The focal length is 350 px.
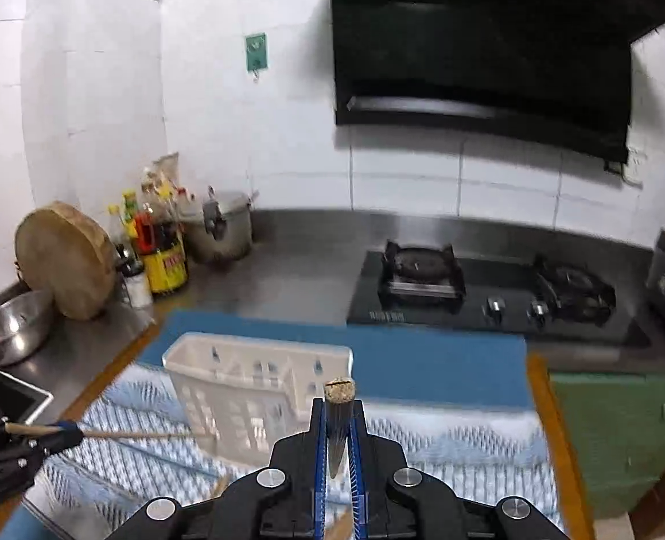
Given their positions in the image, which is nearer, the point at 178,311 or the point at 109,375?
the point at 109,375

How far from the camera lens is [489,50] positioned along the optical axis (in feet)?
2.446

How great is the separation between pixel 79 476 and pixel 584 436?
33.64 inches

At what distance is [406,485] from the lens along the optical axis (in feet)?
0.233

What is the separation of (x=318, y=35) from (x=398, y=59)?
0.264m

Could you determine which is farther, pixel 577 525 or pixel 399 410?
pixel 399 410

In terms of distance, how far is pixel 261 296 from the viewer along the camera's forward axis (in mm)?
816

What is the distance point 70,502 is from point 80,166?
0.818 metres

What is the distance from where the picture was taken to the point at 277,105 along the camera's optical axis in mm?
1004

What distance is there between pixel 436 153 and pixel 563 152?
0.406m

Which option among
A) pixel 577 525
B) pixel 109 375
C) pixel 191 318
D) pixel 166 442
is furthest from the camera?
pixel 191 318

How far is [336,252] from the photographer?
107.2 centimetres

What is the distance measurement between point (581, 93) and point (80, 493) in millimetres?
1357

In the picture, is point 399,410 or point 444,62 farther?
point 444,62

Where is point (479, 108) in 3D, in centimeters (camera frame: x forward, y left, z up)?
(84.4, -39.7, 45.9)

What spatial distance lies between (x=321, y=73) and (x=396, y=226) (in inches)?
20.60

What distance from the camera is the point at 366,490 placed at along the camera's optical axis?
2.85 inches

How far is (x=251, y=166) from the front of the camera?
1.099 metres

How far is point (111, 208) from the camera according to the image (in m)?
0.799

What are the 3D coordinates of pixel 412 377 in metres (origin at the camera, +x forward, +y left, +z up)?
(0.501, -0.121, -0.158)

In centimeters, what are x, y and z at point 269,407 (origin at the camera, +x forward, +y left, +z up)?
(30.7, 5.9, -12.6)

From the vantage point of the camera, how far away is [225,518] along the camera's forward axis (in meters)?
0.057

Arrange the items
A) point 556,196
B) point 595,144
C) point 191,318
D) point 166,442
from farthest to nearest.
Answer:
point 556,196 → point 595,144 → point 191,318 → point 166,442
